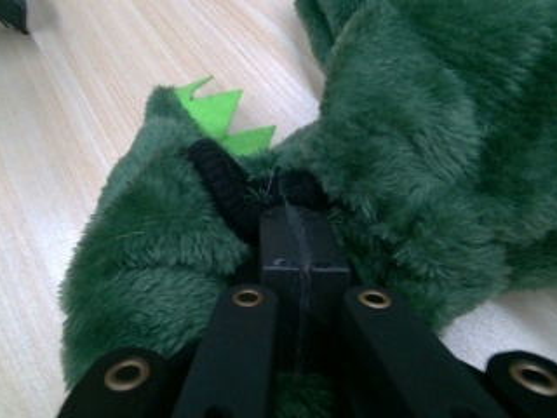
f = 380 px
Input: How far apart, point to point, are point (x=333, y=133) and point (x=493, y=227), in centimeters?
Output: Around 4.4 centimeters
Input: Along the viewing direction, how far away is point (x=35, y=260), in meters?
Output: Around 0.125 meters
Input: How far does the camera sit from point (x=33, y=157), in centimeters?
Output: Around 14.2 centimeters
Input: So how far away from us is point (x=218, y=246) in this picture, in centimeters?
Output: Around 8.5 centimeters
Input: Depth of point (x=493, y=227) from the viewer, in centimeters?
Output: Around 9.4 centimeters
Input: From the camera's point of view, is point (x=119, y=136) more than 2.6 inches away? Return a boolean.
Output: True
